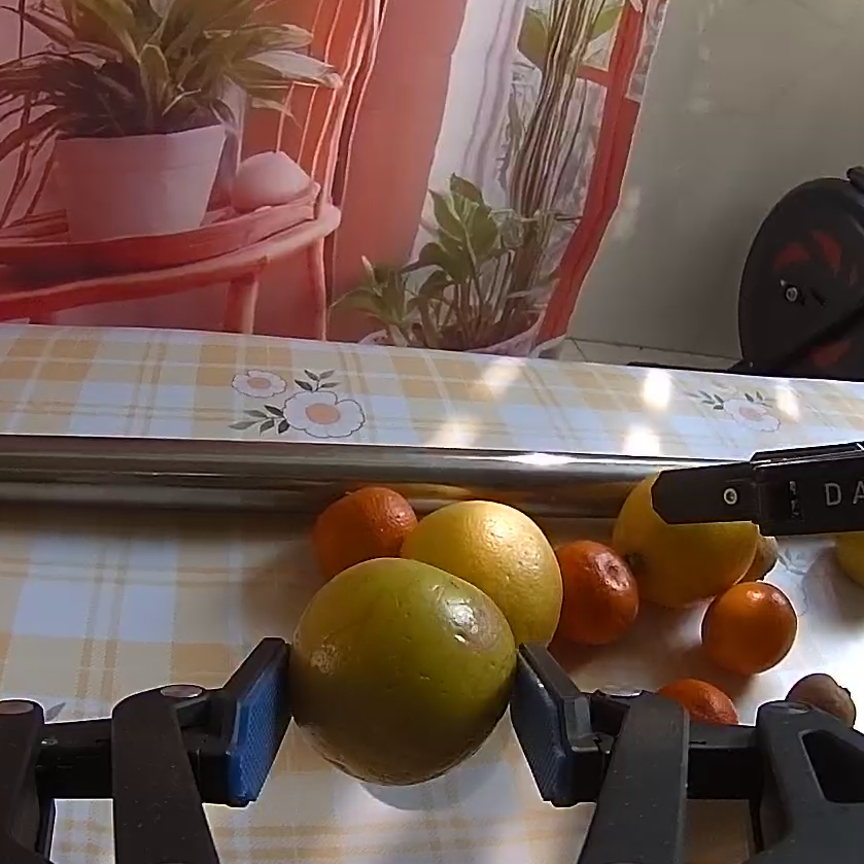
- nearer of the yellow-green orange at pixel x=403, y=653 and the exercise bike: The yellow-green orange
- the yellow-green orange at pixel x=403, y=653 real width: 4 cm
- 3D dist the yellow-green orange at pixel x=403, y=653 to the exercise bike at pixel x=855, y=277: 129 cm
